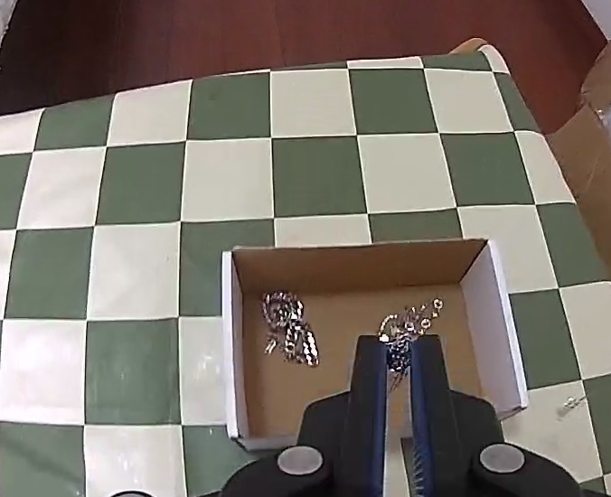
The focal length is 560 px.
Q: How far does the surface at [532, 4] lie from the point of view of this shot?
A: 121.6 cm
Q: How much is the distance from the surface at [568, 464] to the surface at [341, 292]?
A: 21.2 cm
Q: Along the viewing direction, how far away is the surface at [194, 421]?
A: 36.5 cm
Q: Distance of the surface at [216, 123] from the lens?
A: 47.4 cm
